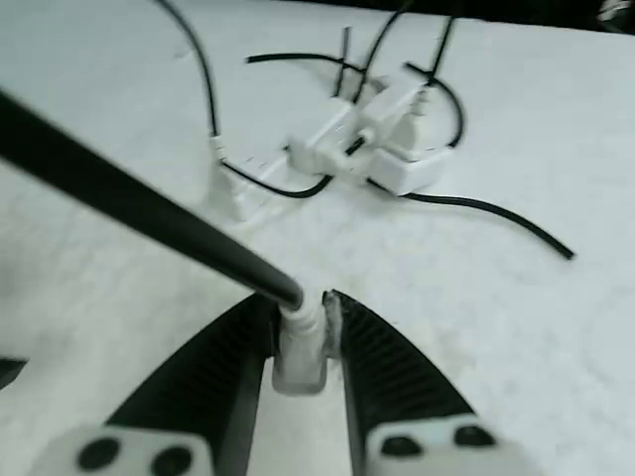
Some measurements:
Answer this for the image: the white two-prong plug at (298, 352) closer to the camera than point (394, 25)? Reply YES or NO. YES
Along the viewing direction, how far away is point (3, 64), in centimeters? 46.6 centimeters
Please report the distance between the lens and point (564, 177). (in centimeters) 28.8 centimeters
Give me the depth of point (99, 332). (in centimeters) 25.0 centimeters
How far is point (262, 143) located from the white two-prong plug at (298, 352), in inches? 9.7 inches
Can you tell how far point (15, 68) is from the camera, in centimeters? 45.7 centimeters
